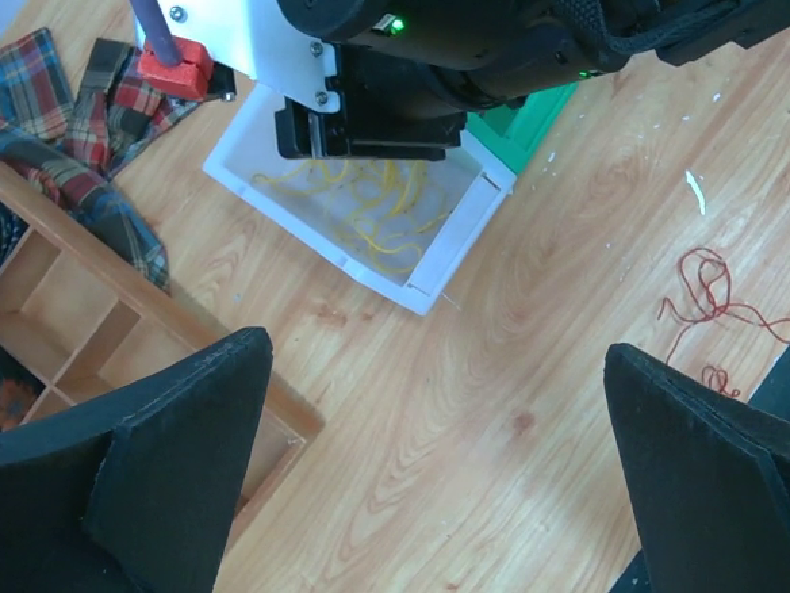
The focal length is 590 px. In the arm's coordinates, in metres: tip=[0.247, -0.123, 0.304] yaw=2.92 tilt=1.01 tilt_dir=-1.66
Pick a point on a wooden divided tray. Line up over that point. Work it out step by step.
Wooden divided tray: pixel (71, 309)
Spot straight below the gripper: (517, 350)
Gap right in the image ≈ -0.356 m
Gap up in the image ≈ 0.024 m
Image right, in the arm's axes = (cos(yaw), sin(yaw)) = (cos(2.92), sin(2.92)) = (-0.976, 0.220)
Image up, in the arm's axes = (-sin(yaw), cos(yaw)) = (-0.220, -0.976)
Move = gap right × image right + gap up × image up = -0.356 × (-0.976, 0.220) + 0.024 × (-0.220, -0.976) = (0.342, -0.102) m
New position = tip + move = (0.247, -0.123) + (0.342, -0.102) = (0.589, -0.225) m
Length of the move = √(0.342² + (-0.102)²) = 0.357 m
Lined up before the move (within 0.02 m)? 0.357 ≥ 0.02, so no
